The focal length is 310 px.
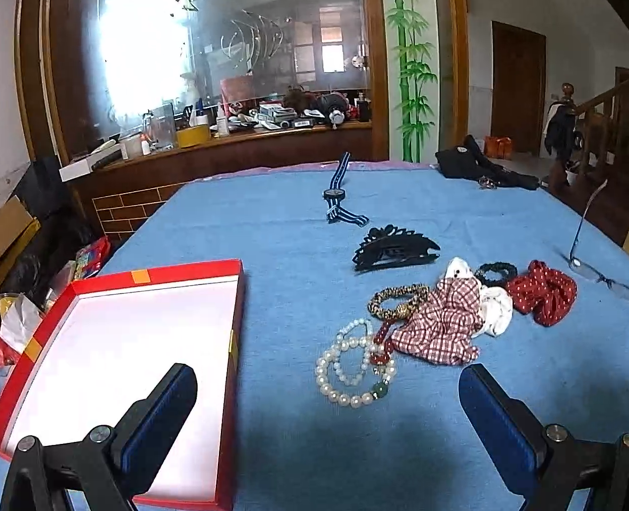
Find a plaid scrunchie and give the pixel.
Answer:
[438, 327]

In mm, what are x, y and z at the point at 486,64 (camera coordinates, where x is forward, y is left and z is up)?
(3293, -2379, 2776)

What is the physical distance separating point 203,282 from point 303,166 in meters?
0.483

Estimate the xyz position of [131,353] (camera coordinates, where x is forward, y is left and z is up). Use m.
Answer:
(0.260, 0.184, -0.094)

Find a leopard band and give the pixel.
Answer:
(396, 300)

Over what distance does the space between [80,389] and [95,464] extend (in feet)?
0.849

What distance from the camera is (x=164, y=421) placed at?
7.8 centimetres

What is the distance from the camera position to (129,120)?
3.388 feet

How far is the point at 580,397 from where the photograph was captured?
0.557ft

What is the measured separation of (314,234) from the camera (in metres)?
0.452

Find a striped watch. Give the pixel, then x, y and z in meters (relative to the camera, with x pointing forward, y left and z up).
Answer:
[336, 196], at (0.553, -0.039, 0.107)

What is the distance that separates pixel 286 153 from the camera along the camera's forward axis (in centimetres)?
87.1

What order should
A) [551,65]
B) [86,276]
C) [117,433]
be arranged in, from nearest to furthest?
[117,433], [86,276], [551,65]

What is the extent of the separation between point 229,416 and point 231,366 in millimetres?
45

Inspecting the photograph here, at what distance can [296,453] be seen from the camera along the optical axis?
0.595ft

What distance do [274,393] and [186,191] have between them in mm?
612

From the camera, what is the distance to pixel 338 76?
896 millimetres

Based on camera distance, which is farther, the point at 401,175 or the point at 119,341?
the point at 401,175

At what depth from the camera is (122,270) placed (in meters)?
0.421

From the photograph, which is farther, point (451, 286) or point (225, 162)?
point (225, 162)
